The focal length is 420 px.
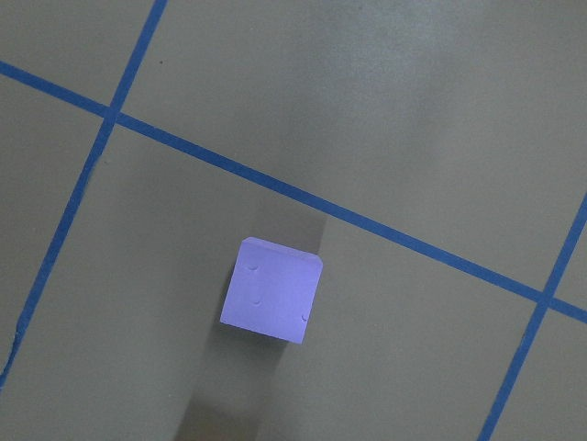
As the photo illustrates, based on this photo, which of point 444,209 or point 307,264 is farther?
point 444,209

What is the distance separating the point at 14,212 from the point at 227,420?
0.258 meters

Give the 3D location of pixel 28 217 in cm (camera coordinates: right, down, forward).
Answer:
(-22.9, -0.1, 36.5)

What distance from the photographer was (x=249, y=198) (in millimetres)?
368

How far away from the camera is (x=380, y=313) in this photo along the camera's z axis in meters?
0.373

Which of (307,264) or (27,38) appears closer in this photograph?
(307,264)

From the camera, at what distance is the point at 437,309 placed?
0.373 metres

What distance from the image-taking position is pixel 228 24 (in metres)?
0.365

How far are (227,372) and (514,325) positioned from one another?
0.844 ft

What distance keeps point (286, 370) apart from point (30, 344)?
0.735 feet

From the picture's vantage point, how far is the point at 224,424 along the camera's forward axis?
37.2 cm

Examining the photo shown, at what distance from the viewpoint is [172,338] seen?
0.369 meters

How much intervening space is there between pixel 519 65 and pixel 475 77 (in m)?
0.041

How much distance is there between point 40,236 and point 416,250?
0.327 m

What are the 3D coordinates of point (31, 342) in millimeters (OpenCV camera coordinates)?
(-228, 107, 367)

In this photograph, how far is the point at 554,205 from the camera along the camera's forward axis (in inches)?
14.70

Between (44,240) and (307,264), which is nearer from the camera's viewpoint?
(307,264)

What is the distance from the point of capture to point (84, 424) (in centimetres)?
36.9

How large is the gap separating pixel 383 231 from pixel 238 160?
142mm

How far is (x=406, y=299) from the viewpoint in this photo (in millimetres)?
373

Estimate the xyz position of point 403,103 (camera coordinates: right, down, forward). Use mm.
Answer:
(96, -101, 369)
